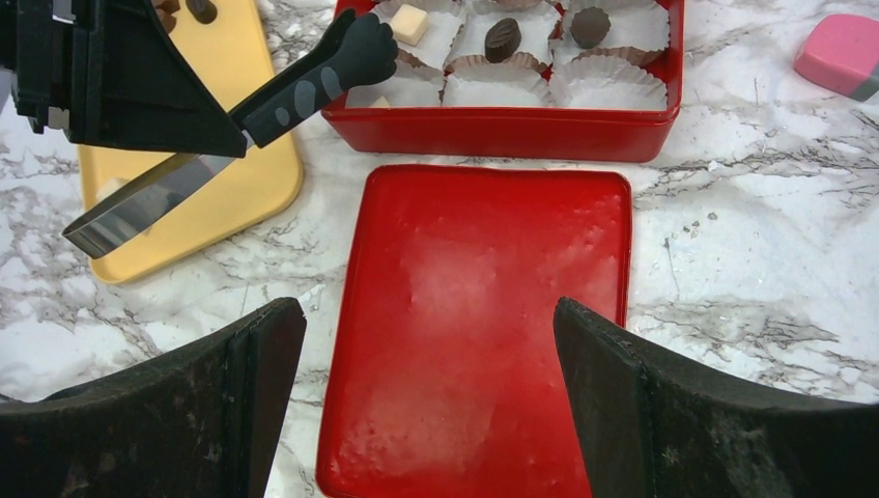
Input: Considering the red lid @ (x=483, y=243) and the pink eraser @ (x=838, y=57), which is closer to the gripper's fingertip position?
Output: the red lid
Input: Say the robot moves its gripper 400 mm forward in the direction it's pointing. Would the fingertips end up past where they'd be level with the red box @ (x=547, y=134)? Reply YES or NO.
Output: YES
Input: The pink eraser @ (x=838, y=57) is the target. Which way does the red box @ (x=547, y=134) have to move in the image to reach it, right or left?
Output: right
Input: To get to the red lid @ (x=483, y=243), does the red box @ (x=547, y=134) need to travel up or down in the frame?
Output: down
